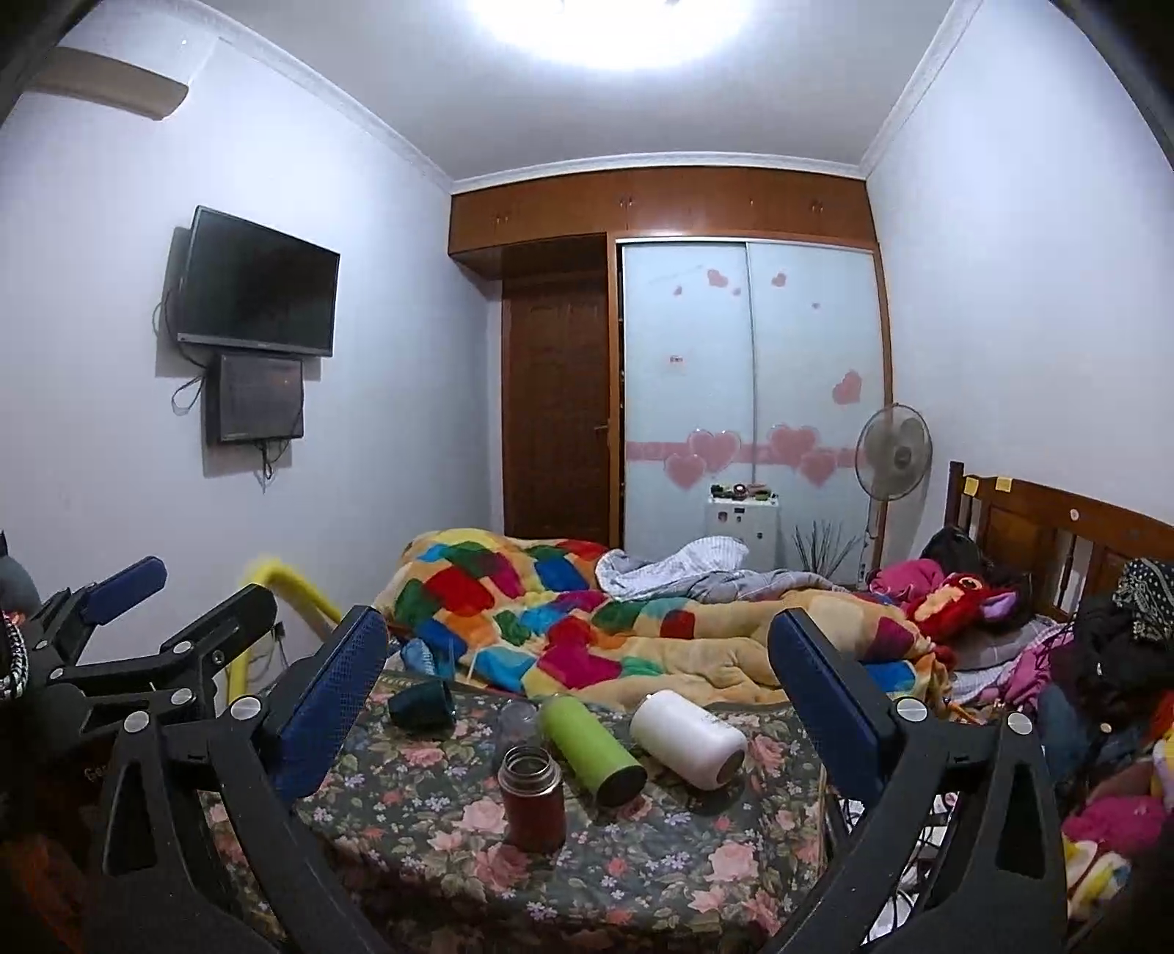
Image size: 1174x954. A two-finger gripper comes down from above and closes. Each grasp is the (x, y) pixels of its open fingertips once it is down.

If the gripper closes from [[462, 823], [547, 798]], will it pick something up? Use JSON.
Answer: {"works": false, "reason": "finger_hits_object"}

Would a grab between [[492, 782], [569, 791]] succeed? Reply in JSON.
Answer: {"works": true}

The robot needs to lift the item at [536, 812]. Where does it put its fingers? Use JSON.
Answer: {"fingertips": [[489, 788], [573, 780]]}

